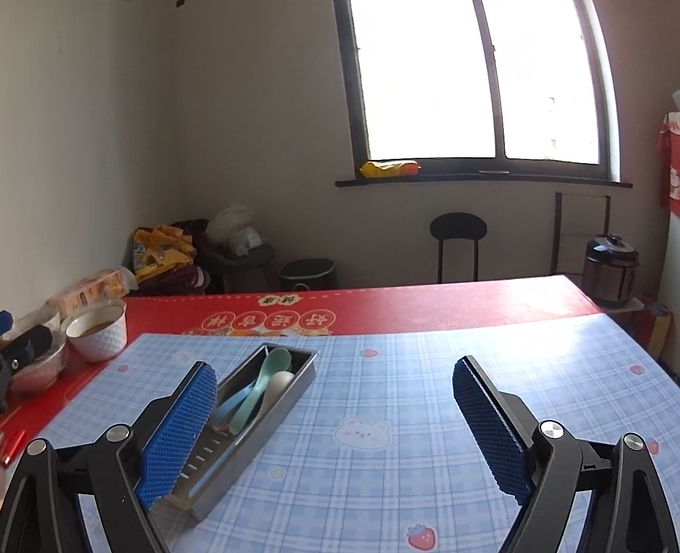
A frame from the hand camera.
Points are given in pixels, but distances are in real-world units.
dist point x=392, y=16 to point x=116, y=440: 1757 mm
point x=116, y=440 camera distance: 61 mm
direct distance point x=198, y=217–point x=437, y=416: 1463 mm
